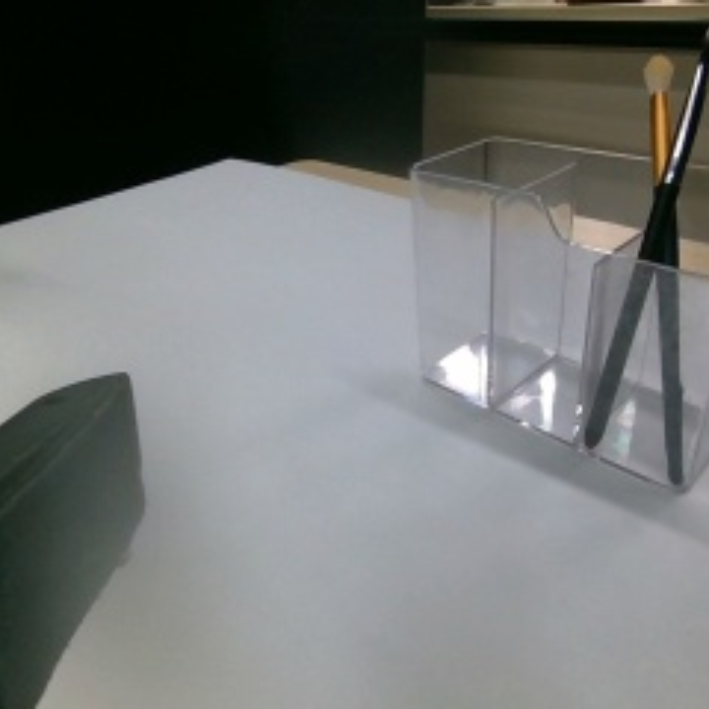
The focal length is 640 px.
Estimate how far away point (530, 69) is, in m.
1.563
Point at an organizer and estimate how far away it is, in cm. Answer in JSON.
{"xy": [530, 211], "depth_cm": 22.2}
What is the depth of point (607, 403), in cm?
23.3
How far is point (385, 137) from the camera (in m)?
1.427
